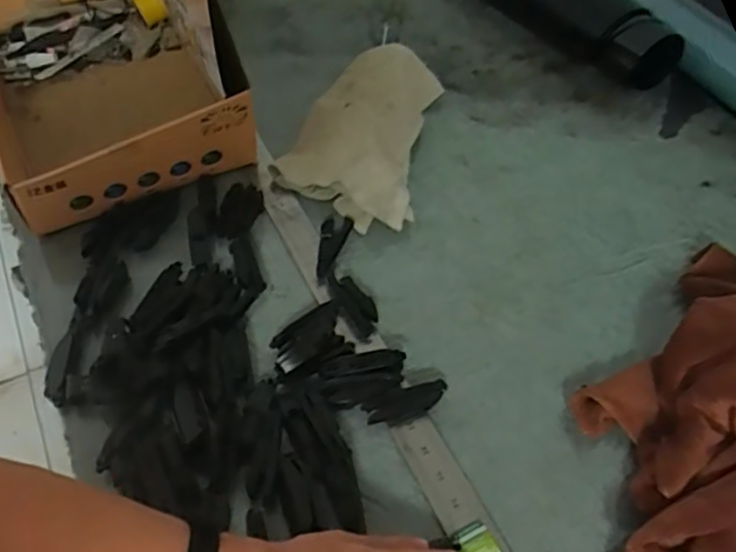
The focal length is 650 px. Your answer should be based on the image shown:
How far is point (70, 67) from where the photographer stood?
3.024ft

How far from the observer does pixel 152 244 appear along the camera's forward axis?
28.87 inches

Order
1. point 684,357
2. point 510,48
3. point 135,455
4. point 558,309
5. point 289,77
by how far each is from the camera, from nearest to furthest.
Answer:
point 135,455 → point 684,357 → point 558,309 → point 289,77 → point 510,48

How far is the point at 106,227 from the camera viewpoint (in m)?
0.747

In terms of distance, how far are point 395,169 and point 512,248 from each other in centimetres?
16.6

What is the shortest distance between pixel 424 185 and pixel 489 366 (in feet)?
0.855

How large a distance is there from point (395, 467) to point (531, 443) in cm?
13.0

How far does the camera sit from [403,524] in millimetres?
577

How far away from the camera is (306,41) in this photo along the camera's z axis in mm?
1015

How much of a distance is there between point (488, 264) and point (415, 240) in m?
0.088

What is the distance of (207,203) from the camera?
2.474 feet

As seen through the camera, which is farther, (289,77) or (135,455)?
(289,77)

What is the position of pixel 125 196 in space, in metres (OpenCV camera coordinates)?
(-0.284, -0.092, 0.743)

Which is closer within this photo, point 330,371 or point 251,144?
point 330,371

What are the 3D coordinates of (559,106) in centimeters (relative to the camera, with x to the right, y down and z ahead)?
(27.8, -24.8, 95.6)

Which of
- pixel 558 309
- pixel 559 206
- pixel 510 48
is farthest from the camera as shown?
pixel 510 48

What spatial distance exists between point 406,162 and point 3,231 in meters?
0.486

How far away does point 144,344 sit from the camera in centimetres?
60.1

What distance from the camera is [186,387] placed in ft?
2.032

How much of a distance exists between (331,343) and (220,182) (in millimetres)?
277

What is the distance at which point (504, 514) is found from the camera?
58.3 centimetres

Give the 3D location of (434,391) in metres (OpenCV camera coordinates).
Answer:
(0.062, 0.109, 0.627)

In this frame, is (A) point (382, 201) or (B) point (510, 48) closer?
(A) point (382, 201)
